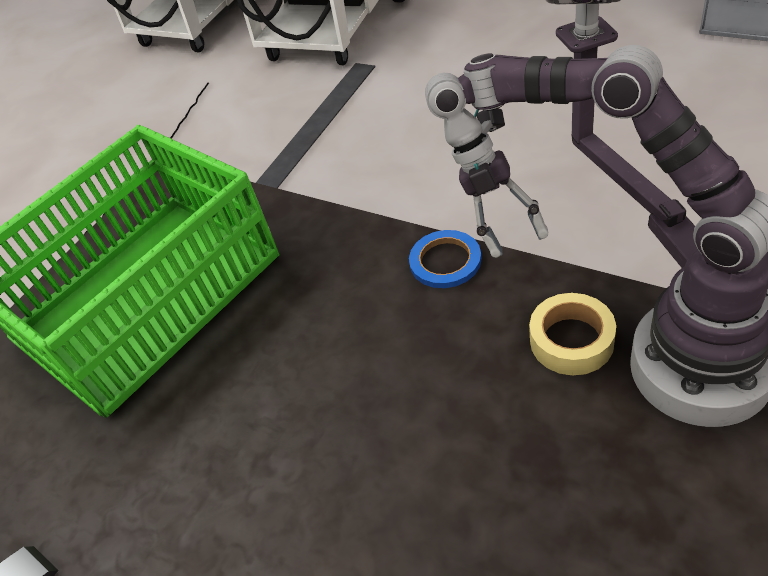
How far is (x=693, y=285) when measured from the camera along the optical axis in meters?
0.777

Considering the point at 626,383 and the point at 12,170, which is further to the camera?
the point at 12,170

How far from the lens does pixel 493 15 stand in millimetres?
3159

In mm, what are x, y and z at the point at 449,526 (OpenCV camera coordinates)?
(77, 281, 847)

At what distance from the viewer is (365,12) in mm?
3135

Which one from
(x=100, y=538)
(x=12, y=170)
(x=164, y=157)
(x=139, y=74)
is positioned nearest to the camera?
(x=100, y=538)

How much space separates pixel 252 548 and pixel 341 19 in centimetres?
248.5

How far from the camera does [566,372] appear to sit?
949mm

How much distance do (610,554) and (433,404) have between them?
0.927 ft

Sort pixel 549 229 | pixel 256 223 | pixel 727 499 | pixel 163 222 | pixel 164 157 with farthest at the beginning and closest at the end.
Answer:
pixel 549 229, pixel 163 222, pixel 164 157, pixel 256 223, pixel 727 499

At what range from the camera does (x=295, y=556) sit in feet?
2.808

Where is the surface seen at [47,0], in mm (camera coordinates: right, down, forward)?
(-1909, -1631, 4086)

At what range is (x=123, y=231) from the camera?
4.103 ft

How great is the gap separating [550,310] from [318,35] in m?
2.397

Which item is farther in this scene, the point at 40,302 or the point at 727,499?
the point at 40,302

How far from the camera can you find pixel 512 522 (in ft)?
2.748

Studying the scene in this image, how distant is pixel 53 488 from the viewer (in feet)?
3.202

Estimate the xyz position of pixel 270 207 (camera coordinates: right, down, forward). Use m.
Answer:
(-0.201, -0.143, 1.278)

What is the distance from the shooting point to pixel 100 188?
2830mm

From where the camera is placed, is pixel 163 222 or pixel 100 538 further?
pixel 163 222

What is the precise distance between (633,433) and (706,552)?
156 mm

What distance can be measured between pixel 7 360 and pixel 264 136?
6.130ft

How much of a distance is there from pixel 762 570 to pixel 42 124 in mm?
3288
